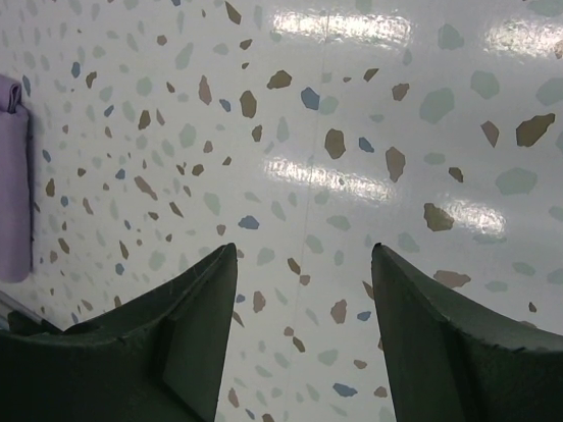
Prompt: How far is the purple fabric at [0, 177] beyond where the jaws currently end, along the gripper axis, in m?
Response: 0.214 m

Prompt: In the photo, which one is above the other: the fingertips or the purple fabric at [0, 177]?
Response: the purple fabric at [0, 177]

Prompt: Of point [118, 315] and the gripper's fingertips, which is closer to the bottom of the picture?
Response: point [118, 315]

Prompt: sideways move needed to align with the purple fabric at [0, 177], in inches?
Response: left by 13.0 in

